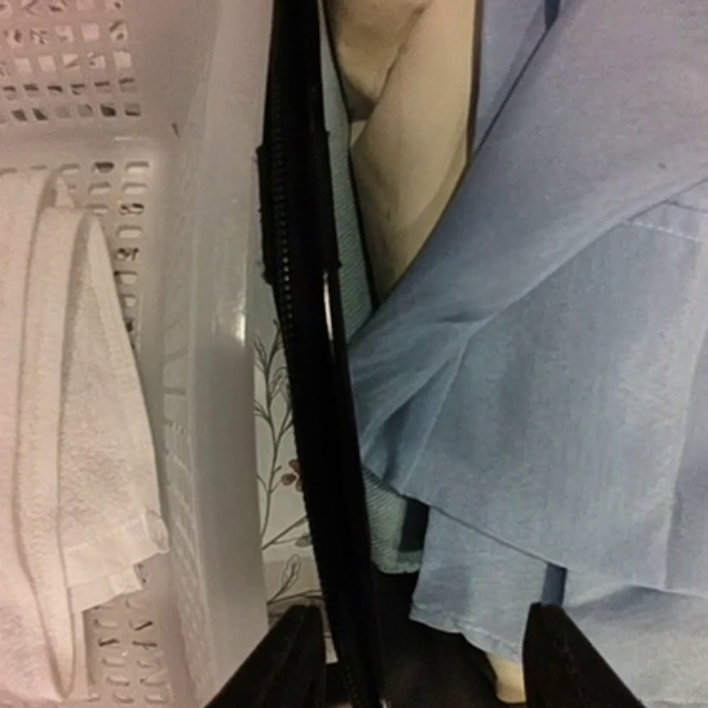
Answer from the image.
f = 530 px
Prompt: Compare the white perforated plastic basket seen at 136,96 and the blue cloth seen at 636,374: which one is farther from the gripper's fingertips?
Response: the white perforated plastic basket

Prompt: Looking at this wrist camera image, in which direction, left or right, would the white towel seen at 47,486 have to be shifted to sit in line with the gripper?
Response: right

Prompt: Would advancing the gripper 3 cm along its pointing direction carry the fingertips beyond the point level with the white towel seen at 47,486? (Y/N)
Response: N

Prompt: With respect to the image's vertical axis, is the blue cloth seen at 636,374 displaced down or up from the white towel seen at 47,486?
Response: up

